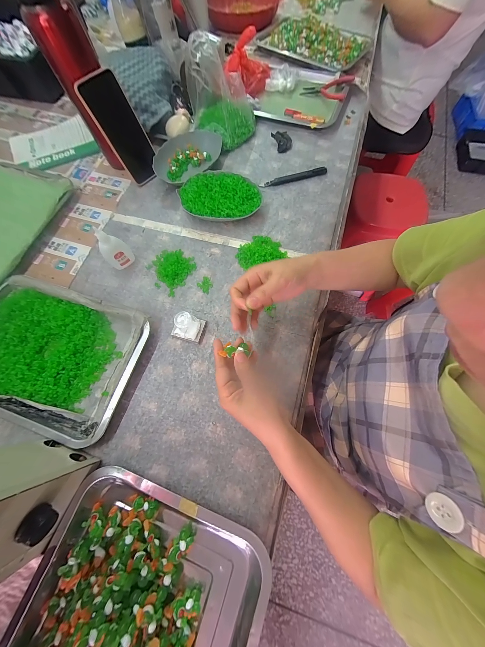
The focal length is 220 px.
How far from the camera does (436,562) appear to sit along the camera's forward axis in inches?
6.86

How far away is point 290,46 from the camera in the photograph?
23.68 inches

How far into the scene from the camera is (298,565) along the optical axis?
32.60 inches

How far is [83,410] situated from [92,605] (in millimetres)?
214

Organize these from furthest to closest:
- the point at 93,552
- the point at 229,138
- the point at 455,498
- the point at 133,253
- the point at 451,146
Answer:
the point at 451,146
the point at 229,138
the point at 133,253
the point at 93,552
the point at 455,498

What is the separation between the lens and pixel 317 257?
0.994 feet

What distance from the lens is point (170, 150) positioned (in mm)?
482

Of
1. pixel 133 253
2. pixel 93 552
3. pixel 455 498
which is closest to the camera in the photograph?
pixel 455 498

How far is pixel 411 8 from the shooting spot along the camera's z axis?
0.599 metres

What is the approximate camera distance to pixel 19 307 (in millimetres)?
376

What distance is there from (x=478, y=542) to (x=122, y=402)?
39.9 cm

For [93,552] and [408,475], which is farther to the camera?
[93,552]

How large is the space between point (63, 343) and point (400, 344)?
483 millimetres

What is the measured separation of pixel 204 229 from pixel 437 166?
181.7 centimetres

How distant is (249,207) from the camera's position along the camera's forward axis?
1.402ft

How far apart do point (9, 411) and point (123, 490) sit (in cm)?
21.3

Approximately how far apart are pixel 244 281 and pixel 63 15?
0.481m

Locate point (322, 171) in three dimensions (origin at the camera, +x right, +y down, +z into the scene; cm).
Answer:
(17.4, -32.9, 46.8)

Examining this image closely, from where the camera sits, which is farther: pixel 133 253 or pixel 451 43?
pixel 451 43

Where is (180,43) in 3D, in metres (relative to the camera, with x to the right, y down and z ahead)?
(-0.148, -0.668, 0.515)

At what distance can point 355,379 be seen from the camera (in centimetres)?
30.3

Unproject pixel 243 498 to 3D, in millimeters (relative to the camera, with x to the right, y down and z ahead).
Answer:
(1, 237, 292)
